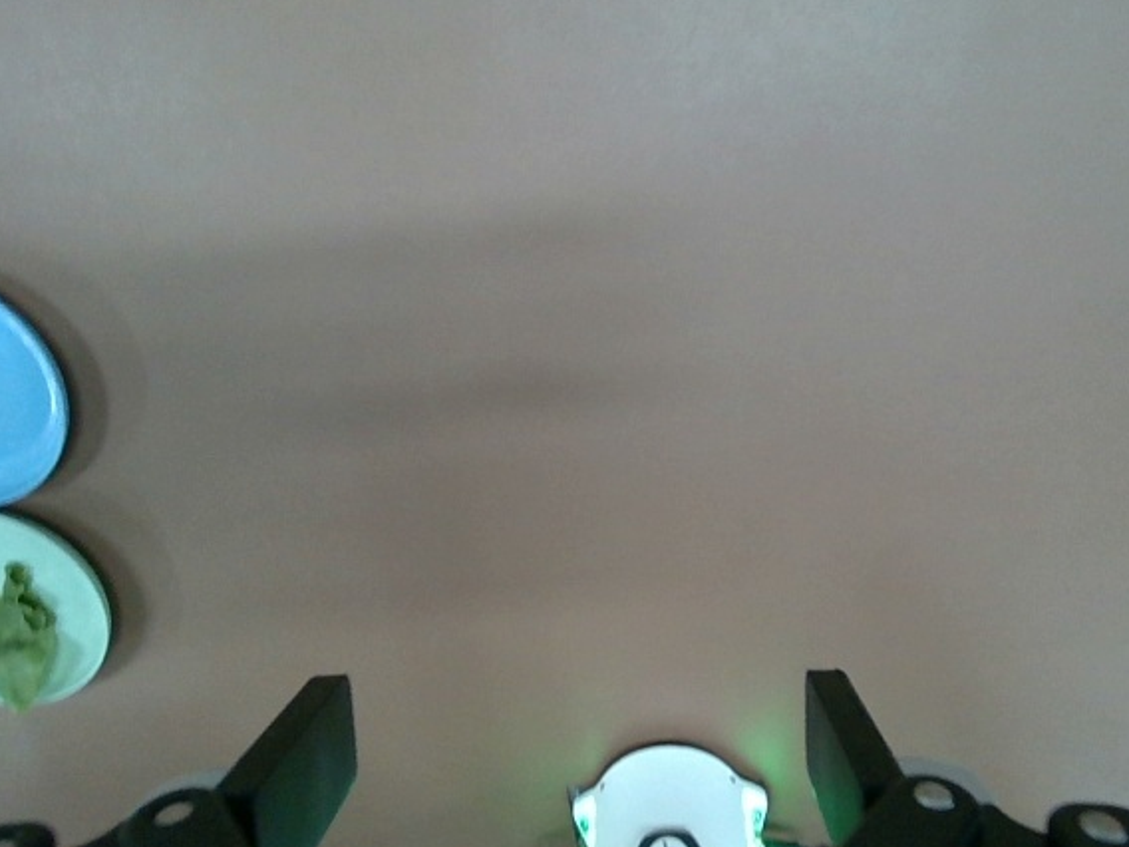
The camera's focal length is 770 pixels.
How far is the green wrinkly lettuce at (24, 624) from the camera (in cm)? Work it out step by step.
Real size ≈ 12.7 cm
Edges: (24, 567), (24, 710)
Size in pixels = 710 - 567 = 143 px
Distance = focal length · real size / size in pixels = 770 · 12.7 / 143 = 68.4 cm
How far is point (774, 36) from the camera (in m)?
0.513
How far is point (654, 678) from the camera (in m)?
0.700
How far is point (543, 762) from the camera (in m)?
0.737
